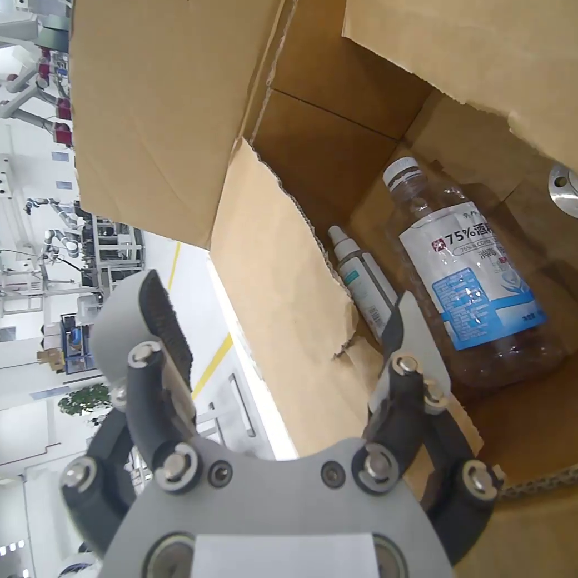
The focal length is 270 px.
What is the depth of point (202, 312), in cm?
252.5
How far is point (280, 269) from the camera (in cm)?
16.1
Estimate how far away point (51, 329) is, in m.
4.70
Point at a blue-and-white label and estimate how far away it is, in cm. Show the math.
Location: (483, 302)
Edges: (438, 211), (503, 337)
Size in the image = sqrt((503 - 438)^2 + (337 - 211)^2) = 142 px
Actual size ≈ 9.3 cm
Distance = focal length * actual size / size in the image = 270 * 9.3 / 142 = 17.7 cm
